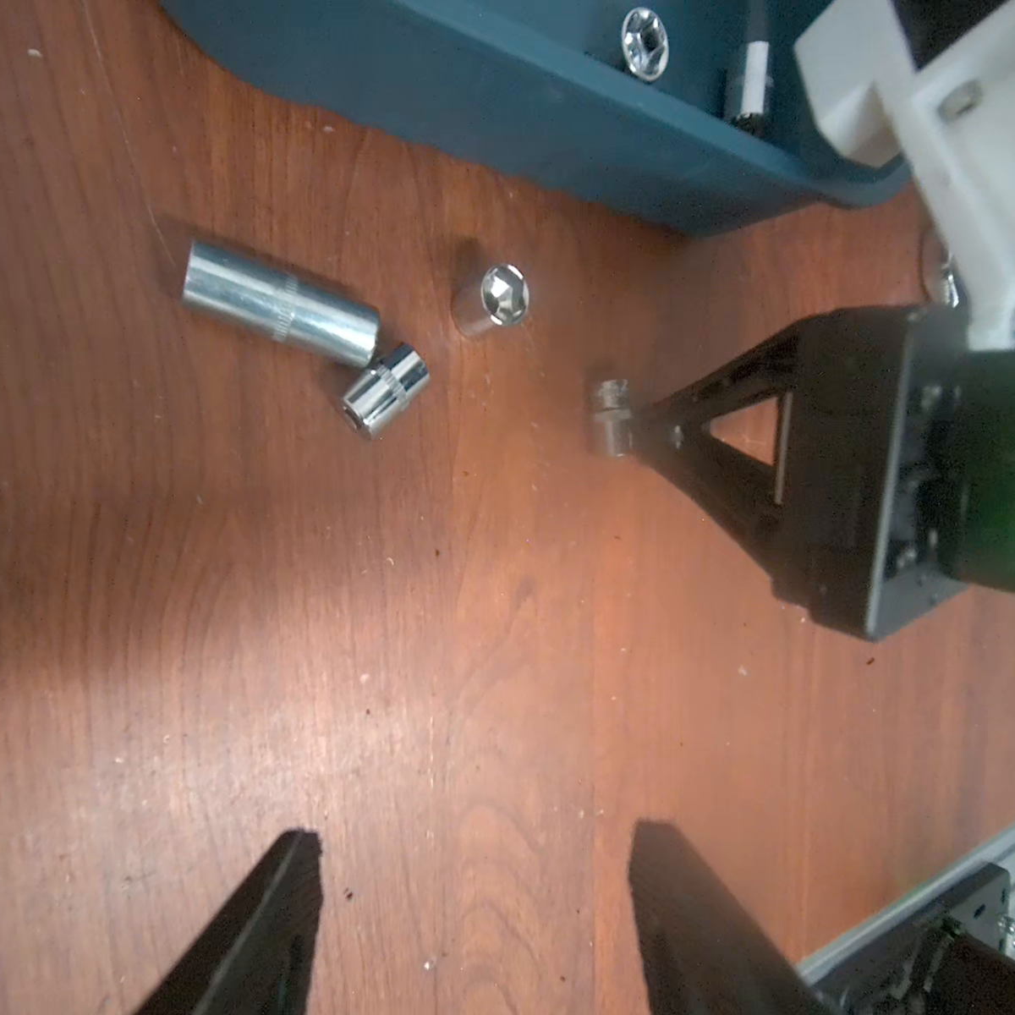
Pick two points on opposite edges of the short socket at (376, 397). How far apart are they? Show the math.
True size ≈ 2.6 cm
Edge pixels: (353, 421), (419, 356)
Size in pixels = sqrt((419 - 353)^2 + (421 - 356)^2) = 93 px
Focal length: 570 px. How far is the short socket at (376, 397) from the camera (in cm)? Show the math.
Depth = focal length * true size / size in pixels = 570 * 2.6 / 93 = 15.9 cm
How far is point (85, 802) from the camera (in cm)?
14.7
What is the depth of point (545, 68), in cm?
11.8
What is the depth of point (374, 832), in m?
0.184
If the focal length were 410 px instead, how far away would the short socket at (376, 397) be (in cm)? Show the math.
Depth = focal length * true size / size in pixels = 410 * 2.6 / 93 = 11.5 cm
